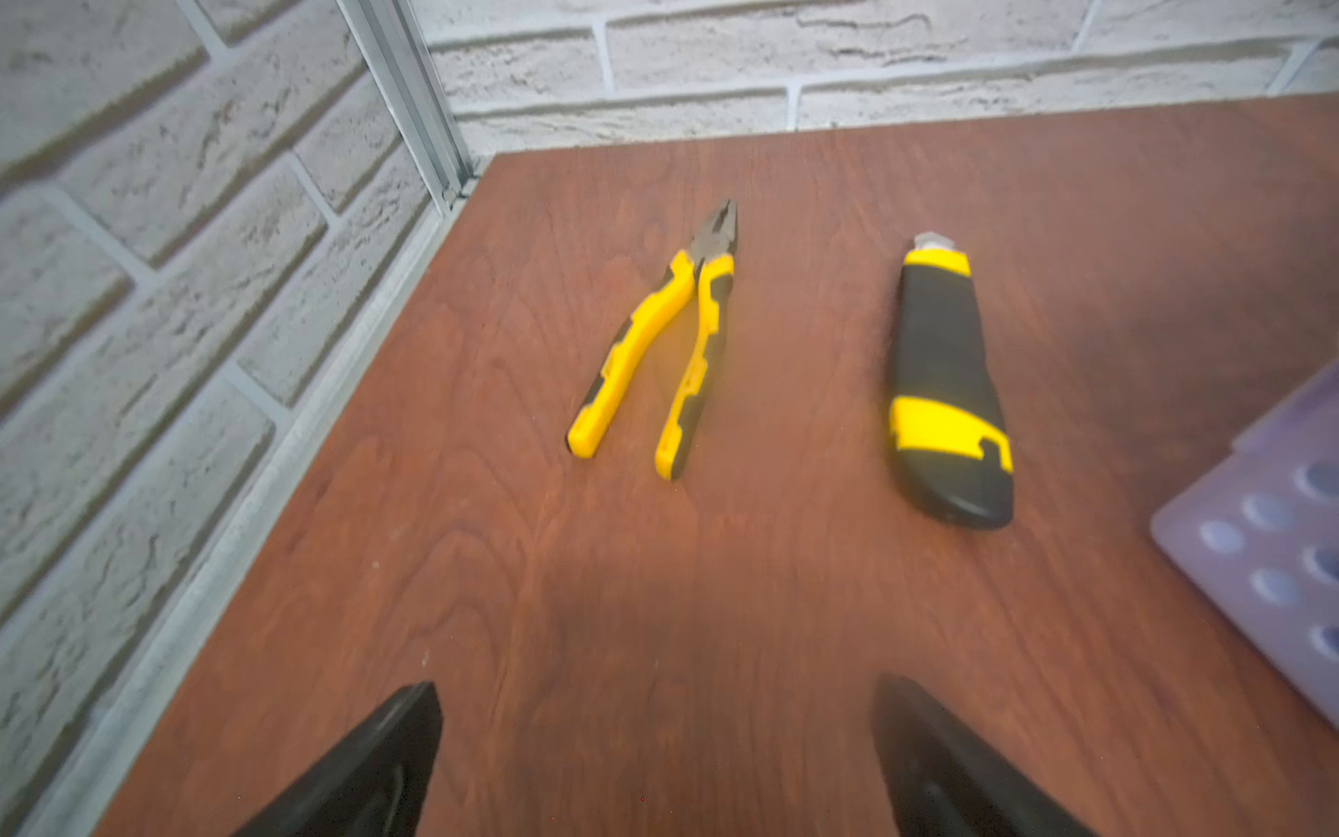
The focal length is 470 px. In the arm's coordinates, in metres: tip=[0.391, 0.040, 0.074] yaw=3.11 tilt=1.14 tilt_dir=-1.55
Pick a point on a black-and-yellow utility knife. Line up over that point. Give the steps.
Black-and-yellow utility knife: at (941, 376)
Where the gripper would land: (687, 734)
Gap right in the image ≈ 0.106 m
Gap up in the image ≈ 0.107 m
Image right, in the arm's axes = (cos(yaw), sin(yaw)) = (cos(3.11), sin(3.11)) = (-1.000, 0.032)
Image up, in the arm's axes = (-sin(yaw), cos(yaw)) = (-0.032, -1.000)
Move = gap right * image right + gap up * image up = 0.106 * (-1.000, 0.032) + 0.107 * (-0.032, -1.000) = (-0.109, -0.104) m
Goal = tip + move = (0.391, 0.040) + (-0.109, -0.104) = (0.282, -0.064) m
Length of the move = sqrt((-0.109)^2 + (-0.104)^2) = 0.151 m
Lined up already (within 0.02 m)? 0.151 >= 0.02, so no
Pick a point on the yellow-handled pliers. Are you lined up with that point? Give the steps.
Yellow-handled pliers: at (624, 360)
Where the gripper would land: (687, 734)
Gap right in the image ≈ -0.022 m
Gap up in the image ≈ 0.135 m
Image right, in the arm's axes = (cos(yaw), sin(yaw)) = (cos(3.11), sin(3.11)) = (-1.000, 0.032)
Image up, in the arm's axes = (-sin(yaw), cos(yaw)) = (-0.032, -1.000)
Move = gap right * image right + gap up * image up = -0.022 * (-1.000, 0.032) + 0.135 * (-0.032, -1.000) = (0.018, -0.136) m
Goal = tip + move = (0.391, 0.040) + (0.018, -0.136) = (0.409, -0.096) m
Length of the move = sqrt(0.018^2 + (-0.136)^2) = 0.137 m
Lined up (within 0.02 m)? 0.137 >= 0.02, so no
